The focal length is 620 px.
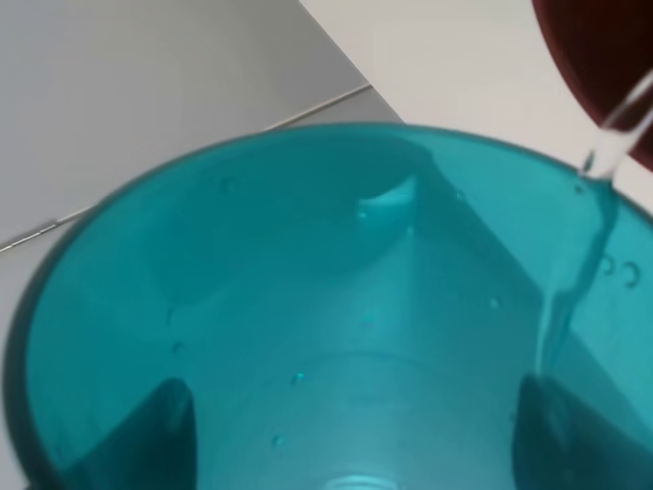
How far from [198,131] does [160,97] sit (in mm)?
41

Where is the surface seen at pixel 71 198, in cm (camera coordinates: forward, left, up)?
(45.1, 18.3, 3.1)

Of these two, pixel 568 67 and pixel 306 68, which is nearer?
pixel 568 67

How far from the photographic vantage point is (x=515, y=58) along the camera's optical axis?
28.6 centimetres

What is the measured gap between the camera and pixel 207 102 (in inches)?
18.15

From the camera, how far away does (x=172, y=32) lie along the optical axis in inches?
19.05

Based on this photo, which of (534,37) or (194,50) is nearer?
(534,37)

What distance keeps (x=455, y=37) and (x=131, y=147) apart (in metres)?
0.248

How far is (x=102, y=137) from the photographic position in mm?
456

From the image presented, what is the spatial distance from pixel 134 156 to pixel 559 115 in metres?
0.298

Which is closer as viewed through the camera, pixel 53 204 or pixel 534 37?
pixel 534 37

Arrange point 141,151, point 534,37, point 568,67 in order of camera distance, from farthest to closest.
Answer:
point 141,151 > point 534,37 > point 568,67

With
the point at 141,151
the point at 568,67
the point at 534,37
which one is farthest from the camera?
the point at 141,151

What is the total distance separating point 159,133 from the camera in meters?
0.453

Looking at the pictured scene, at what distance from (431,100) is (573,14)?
245mm

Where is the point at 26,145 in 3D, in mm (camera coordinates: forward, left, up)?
(454, 217, 70)

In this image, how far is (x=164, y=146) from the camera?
1.476ft

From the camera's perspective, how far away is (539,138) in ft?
0.975

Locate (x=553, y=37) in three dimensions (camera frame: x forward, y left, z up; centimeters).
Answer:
(13.5, -4.9, 4.4)

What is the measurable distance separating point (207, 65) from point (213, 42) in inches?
0.88

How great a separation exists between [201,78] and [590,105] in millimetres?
376

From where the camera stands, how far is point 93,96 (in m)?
0.463

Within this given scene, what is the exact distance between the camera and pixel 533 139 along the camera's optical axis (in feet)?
0.989
